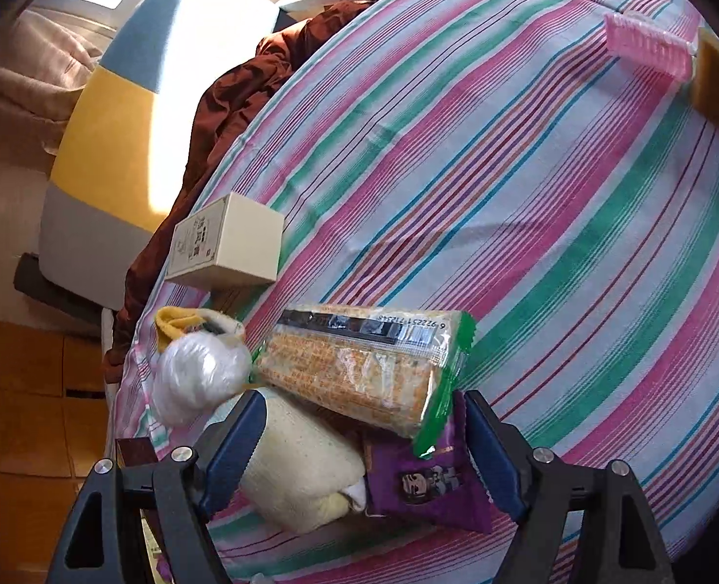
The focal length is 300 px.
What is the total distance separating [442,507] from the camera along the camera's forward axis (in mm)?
88

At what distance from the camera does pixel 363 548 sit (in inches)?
4.77

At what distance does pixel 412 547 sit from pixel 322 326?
12.3 centimetres

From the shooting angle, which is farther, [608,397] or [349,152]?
[349,152]

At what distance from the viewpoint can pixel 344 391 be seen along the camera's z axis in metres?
0.103

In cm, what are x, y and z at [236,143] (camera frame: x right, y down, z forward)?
(-14.5, -17.9, 30.4)

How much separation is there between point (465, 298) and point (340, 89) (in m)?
0.210

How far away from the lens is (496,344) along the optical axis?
117 millimetres

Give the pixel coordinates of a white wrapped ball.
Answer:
[197, 375]

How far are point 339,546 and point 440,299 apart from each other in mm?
155

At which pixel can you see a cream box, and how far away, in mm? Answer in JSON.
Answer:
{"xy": [226, 244], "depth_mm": 173}

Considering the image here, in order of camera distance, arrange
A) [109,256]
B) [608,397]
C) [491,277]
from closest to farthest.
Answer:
[608,397], [491,277], [109,256]

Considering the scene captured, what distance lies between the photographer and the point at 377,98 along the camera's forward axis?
0.192 meters

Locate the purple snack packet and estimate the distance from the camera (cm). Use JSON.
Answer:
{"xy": [425, 482], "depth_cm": 9.4}

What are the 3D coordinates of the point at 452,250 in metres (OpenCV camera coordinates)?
(0.045, -0.021, 0.139)

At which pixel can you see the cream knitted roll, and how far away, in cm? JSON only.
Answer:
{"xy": [299, 472], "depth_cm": 10.2}

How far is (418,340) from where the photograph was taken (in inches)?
3.79

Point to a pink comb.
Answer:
[649, 49]

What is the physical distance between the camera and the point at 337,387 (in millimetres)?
106

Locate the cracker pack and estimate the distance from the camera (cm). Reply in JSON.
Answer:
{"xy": [362, 361], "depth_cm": 10.5}

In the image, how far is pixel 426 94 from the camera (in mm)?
167

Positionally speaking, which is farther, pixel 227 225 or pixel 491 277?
pixel 227 225

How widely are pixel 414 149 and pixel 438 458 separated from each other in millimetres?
162
